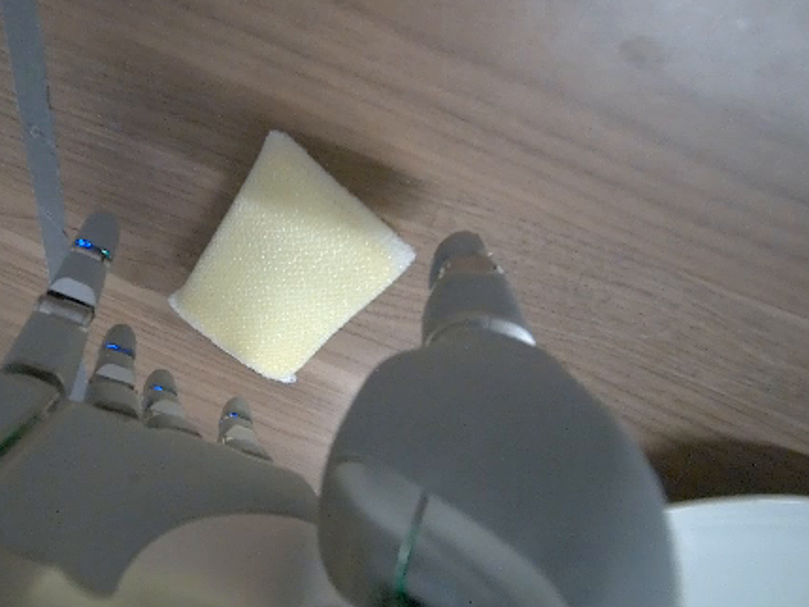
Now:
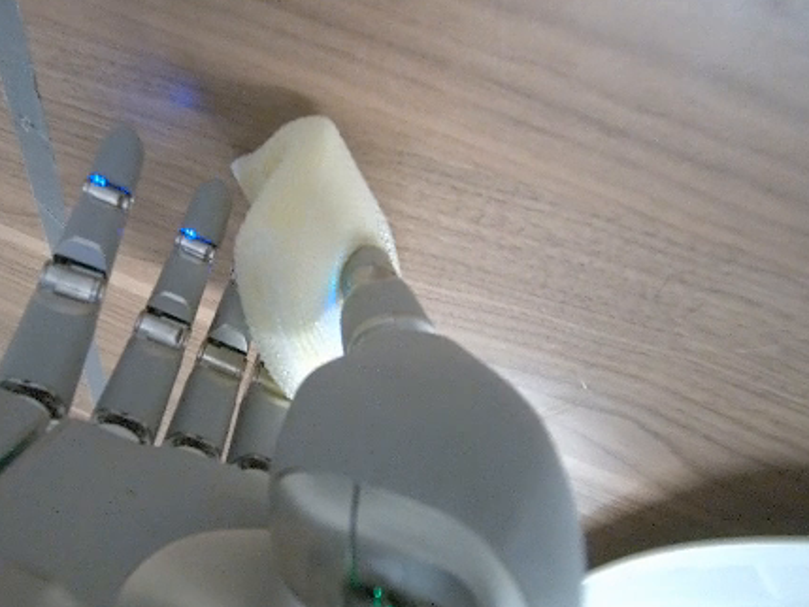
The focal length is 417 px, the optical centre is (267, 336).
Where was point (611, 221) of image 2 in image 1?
[535, 224]
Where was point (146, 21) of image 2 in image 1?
[153, 47]
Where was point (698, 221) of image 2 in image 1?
[600, 224]
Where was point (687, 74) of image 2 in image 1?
[580, 107]
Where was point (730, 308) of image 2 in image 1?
[632, 298]
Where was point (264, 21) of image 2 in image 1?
[255, 52]
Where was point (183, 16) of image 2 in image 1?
[186, 44]
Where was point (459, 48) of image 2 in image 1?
[410, 80]
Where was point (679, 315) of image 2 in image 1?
[594, 306]
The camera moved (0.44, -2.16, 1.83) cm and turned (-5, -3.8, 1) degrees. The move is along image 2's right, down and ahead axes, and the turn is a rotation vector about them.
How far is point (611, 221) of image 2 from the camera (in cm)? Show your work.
In image 1: (535, 224)
Lens distortion: small, but non-square pixels can throw off triangulation
Depth ≈ 13.2 cm
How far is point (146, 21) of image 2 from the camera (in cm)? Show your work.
In image 1: (153, 47)
Lens distortion: small, but non-square pixels can throw off triangulation
Depth ≈ 14.2 cm
